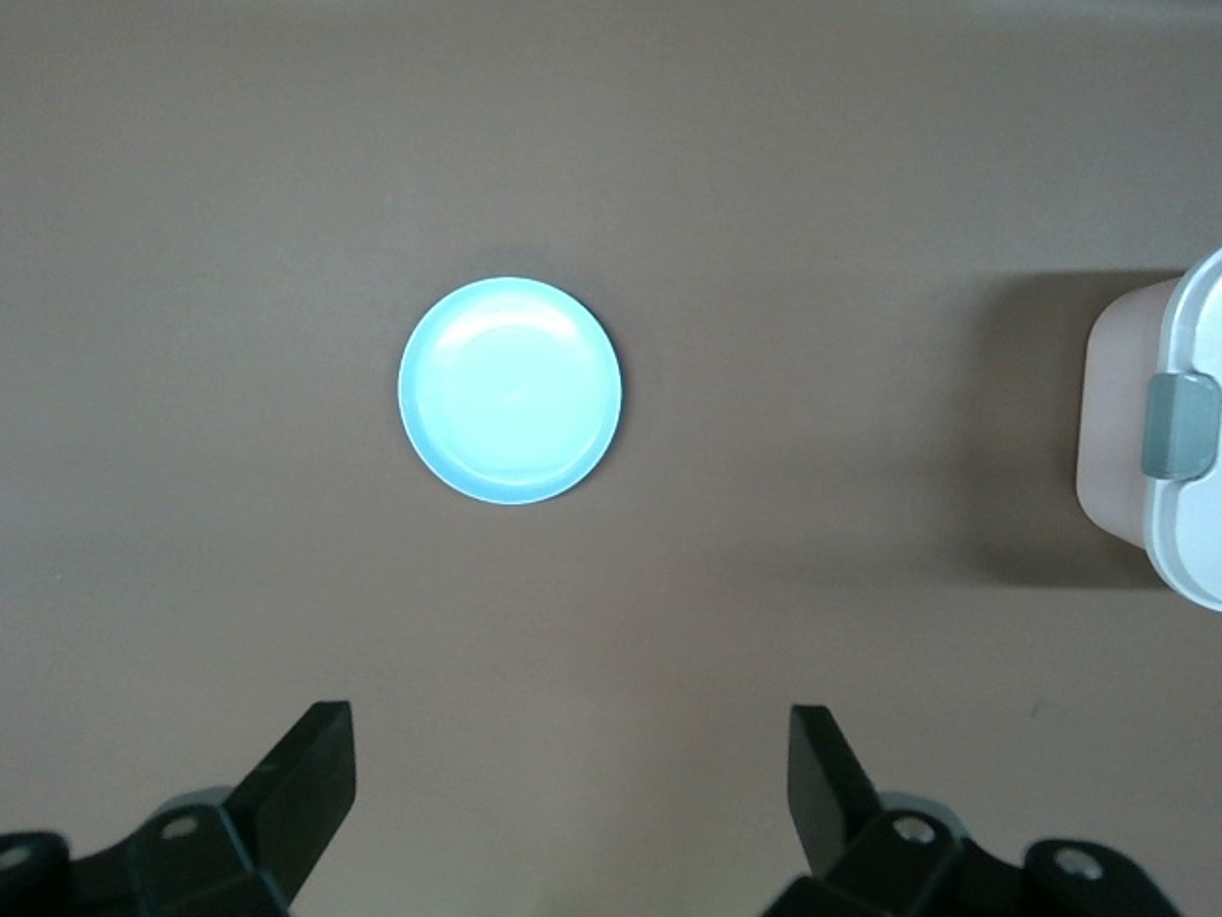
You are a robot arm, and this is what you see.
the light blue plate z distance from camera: 62 cm
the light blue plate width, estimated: 18 cm
